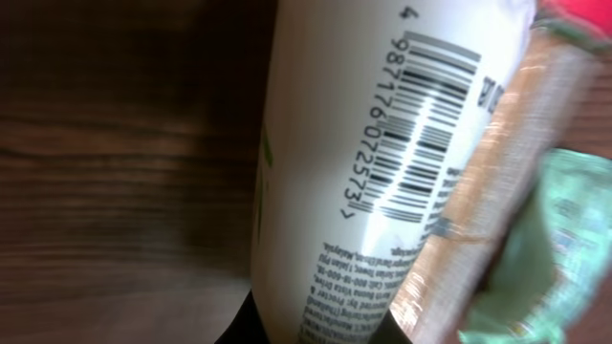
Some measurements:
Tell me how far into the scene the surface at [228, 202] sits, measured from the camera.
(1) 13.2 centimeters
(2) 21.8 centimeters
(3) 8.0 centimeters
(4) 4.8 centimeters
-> (1)
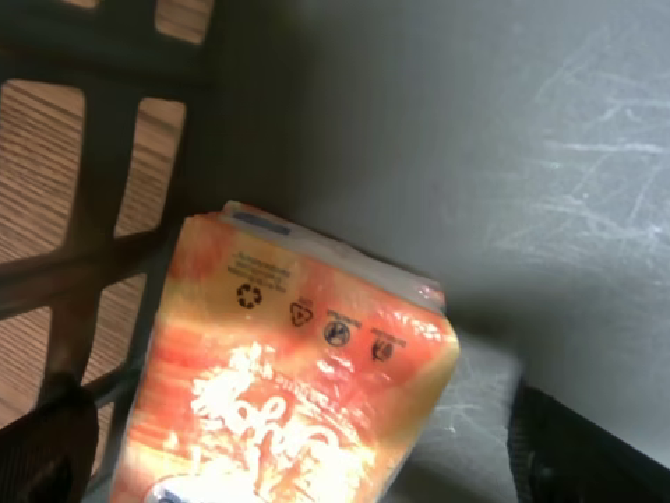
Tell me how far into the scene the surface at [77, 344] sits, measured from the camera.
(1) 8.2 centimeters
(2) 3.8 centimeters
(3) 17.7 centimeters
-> (1)
